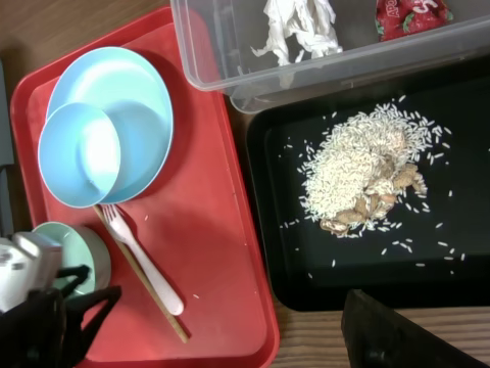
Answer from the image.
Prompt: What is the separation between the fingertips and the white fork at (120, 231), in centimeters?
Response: Approximately 32.2 centimeters

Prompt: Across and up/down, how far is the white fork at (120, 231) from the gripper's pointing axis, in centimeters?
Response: 10.1 centimeters to the left, 14.8 centimeters down

